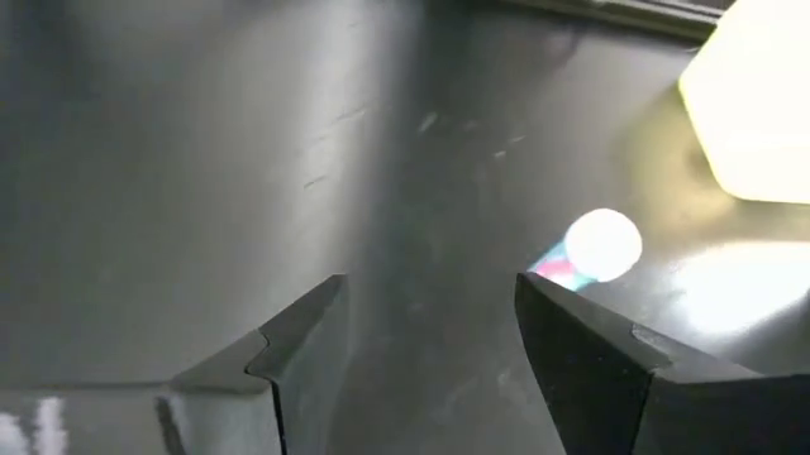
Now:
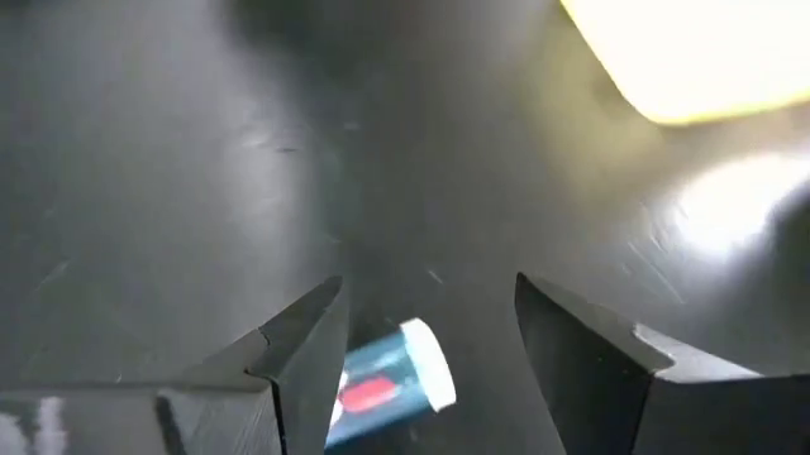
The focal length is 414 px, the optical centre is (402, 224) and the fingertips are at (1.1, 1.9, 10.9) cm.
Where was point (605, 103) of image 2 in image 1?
[698, 172]
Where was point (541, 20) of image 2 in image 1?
[657, 98]
